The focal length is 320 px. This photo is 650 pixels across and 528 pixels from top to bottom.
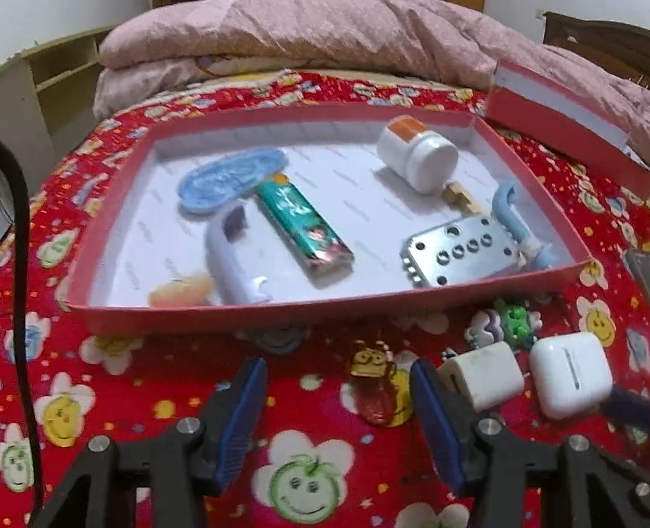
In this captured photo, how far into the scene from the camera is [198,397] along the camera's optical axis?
12.1 cm

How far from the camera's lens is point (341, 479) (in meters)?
0.102

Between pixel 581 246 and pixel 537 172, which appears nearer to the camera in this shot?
pixel 581 246

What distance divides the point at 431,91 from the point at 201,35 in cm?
46.3

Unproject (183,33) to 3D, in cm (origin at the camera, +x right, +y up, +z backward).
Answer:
(-29.3, 47.9, -48.3)

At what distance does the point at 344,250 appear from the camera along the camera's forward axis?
0.519 feet

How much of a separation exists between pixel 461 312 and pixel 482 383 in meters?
0.051

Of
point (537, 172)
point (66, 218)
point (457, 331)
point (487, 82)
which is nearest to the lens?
point (457, 331)

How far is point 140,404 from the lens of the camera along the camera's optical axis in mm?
116

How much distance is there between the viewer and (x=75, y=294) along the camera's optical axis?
0.377 ft

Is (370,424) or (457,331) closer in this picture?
(370,424)

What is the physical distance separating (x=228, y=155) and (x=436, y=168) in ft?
0.510

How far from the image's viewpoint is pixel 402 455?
10.9cm

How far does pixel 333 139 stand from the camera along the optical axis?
0.808ft

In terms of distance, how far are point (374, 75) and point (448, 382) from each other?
0.626 metres

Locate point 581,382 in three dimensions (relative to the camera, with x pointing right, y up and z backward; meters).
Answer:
(0.123, -0.055, -0.108)

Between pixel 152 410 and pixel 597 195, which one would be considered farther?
pixel 597 195

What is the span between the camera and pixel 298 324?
13.6 cm

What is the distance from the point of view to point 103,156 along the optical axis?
0.919ft

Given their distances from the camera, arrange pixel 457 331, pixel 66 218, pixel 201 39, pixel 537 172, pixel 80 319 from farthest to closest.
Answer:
pixel 201 39
pixel 537 172
pixel 66 218
pixel 457 331
pixel 80 319

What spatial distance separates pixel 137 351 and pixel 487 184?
26.2cm

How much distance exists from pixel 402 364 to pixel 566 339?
0.089 m

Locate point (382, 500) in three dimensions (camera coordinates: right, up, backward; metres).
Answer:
(0.022, -0.091, -0.097)
